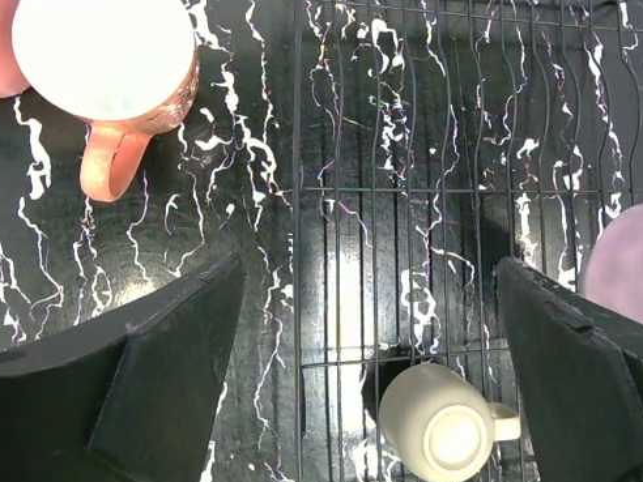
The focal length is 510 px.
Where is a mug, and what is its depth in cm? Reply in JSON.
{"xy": [105, 38], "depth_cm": 24.9}
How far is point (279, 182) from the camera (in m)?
0.363
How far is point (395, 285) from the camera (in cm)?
37.5
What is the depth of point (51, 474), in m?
0.064
